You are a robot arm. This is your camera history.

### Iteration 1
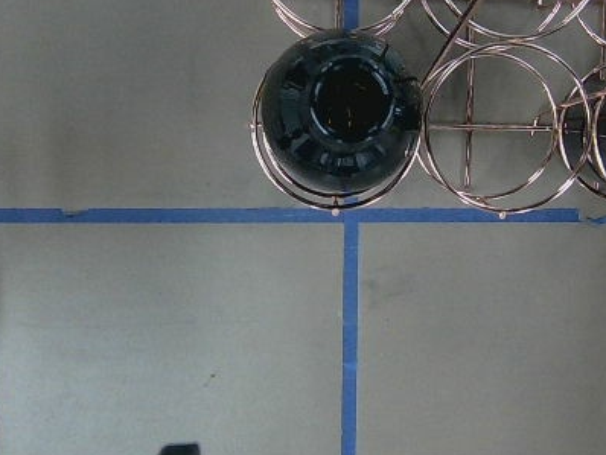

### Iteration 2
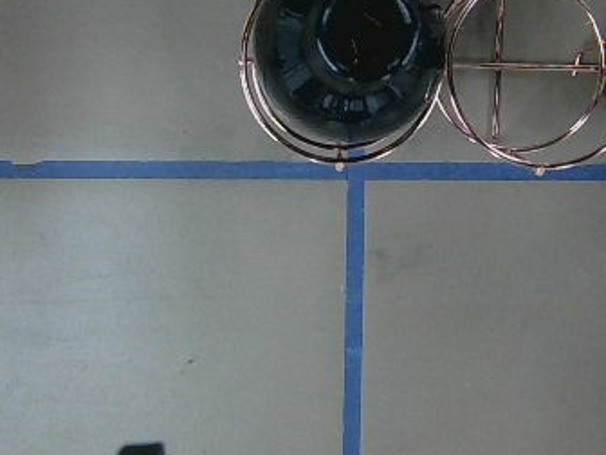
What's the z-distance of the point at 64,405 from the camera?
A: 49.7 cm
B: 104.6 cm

A

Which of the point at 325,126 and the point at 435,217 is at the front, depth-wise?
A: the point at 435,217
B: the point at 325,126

B

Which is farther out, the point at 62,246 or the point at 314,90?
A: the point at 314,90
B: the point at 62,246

B

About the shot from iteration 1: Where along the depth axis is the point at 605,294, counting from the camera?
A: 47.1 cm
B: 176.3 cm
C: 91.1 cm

A

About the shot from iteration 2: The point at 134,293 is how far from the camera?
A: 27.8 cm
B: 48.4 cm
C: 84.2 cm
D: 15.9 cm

B

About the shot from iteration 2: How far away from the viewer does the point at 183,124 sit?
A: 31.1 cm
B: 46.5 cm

B

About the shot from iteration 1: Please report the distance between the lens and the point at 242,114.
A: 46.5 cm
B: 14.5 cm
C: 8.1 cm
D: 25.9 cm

A

